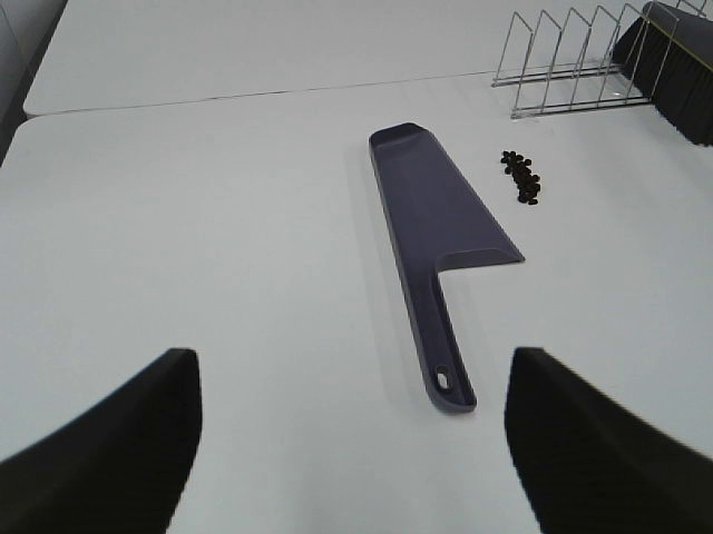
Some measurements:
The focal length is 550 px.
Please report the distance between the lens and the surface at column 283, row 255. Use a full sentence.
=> In this image, the depth of the surface at column 283, row 255 is roughly 0.477 metres.
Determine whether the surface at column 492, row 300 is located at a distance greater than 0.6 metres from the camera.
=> no
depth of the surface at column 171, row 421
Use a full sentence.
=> Along the camera's viewing axis, the surface at column 171, row 421 is 0.102 metres out.
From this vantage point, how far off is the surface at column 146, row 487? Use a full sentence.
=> Measured from the camera, the surface at column 146, row 487 is 0.092 metres away.
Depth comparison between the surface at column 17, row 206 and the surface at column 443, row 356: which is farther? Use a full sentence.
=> Between the surface at column 17, row 206 and the surface at column 443, row 356, the one lying at greater depth is the surface at column 17, row 206.
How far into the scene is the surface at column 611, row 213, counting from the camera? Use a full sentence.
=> Along the camera's viewing axis, the surface at column 611, row 213 is 0.505 metres out.
